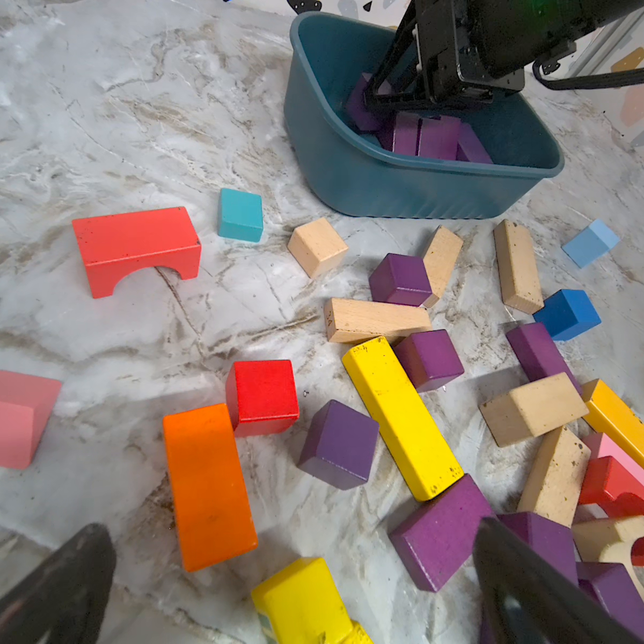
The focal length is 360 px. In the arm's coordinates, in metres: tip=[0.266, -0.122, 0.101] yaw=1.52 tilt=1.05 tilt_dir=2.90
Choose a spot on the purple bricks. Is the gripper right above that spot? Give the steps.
Purple bricks: at (339, 443)
Going straight down, the gripper lands at: (249, 544)
Offset right in the picture ≈ 0.044 m
Offset up in the picture ≈ 0.042 m
Picture right, in the arm's axes = (cos(yaw), sin(yaw)) = (cos(1.52), sin(1.52)) = (0.051, 0.999)
Picture up, in the arm's axes = (-sin(yaw), cos(yaw)) = (-0.999, 0.051)
Move = offset right * picture right + offset up * picture up = 0.044 * (0.051, 0.999) + 0.042 * (-0.999, 0.051) = (-0.040, 0.046) m
Target = tip + move = (0.266, -0.122) + (-0.040, 0.046) = (0.226, -0.076) m
Distance to move = sqrt((-0.040)^2 + 0.046^2) = 0.061 m
Lined up (within 0.02 m)? 0.061 >= 0.02, so no
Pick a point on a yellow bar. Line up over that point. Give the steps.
Yellow bar: at (400, 415)
Going straight down, the gripper lands at: (249, 544)
Offset right in the picture ≈ 0.086 m
Offset up in the picture ≈ 0.061 m
Picture right, in the arm's axes = (cos(yaw), sin(yaw)) = (cos(1.52), sin(1.52)) = (0.051, 0.999)
Picture up, in the arm's axes = (-sin(yaw), cos(yaw)) = (-0.999, 0.051)
Move = offset right * picture right + offset up * picture up = 0.086 * (0.051, 0.999) + 0.061 * (-0.999, 0.051) = (-0.057, 0.089) m
Target = tip + move = (0.266, -0.122) + (-0.057, 0.089) = (0.209, -0.033) m
Distance to move = sqrt((-0.057)^2 + 0.089^2) = 0.106 m
Lined up already (within 0.02 m)? 0.106 >= 0.02, so no
